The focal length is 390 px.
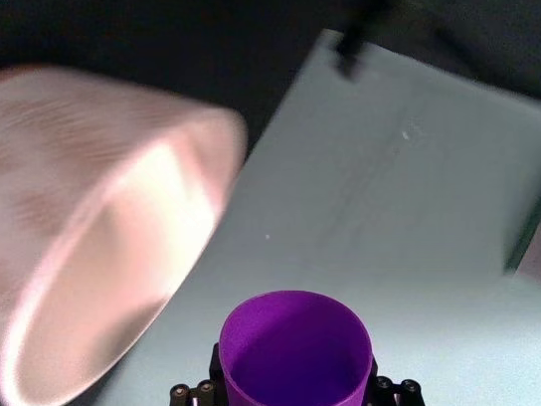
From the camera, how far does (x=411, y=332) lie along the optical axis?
75.1 centimetres

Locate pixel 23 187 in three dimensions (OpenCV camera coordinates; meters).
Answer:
(-0.067, -0.004, 0.105)

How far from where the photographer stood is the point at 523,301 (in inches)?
29.40

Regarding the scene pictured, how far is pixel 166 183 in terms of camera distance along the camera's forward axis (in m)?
0.212

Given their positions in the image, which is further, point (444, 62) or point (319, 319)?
point (444, 62)

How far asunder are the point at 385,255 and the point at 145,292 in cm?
63.9

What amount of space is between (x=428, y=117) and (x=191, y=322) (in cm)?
64.0

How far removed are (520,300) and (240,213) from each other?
0.569 m

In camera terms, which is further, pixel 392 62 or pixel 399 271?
pixel 392 62

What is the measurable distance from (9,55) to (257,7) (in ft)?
0.704

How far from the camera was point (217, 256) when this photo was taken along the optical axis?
2.624 feet

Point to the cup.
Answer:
(294, 376)

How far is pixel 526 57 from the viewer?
2.337ft

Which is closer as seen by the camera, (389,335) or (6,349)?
(6,349)

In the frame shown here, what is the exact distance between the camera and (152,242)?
219mm

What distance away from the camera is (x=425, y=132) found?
80.7 cm

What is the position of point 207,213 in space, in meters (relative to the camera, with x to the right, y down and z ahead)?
(-0.035, 0.006, 0.220)

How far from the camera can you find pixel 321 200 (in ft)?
2.623
